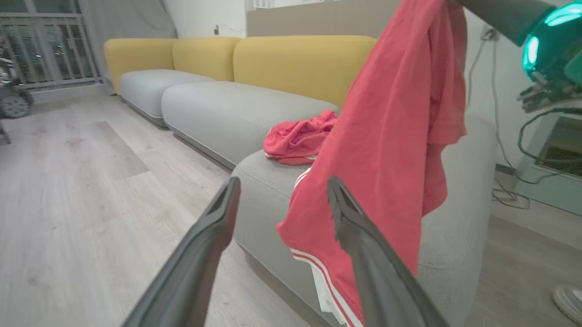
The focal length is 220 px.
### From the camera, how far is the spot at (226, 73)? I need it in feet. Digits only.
6.3

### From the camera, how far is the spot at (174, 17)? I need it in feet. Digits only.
9.7

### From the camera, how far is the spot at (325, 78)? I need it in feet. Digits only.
4.1

